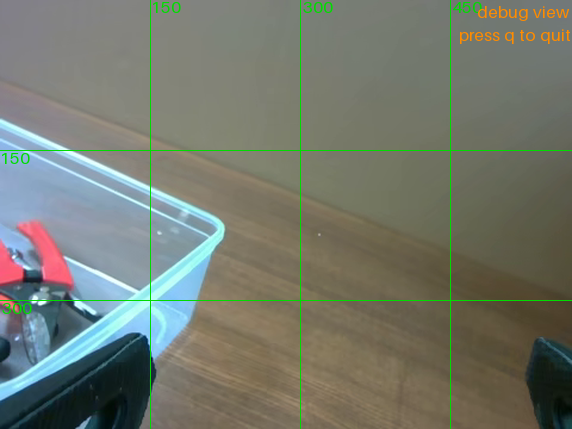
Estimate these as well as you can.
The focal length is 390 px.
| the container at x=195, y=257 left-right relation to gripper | left |
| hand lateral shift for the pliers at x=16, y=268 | 9in left |
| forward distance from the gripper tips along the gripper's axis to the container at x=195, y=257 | 6in |
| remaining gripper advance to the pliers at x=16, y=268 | 6in |
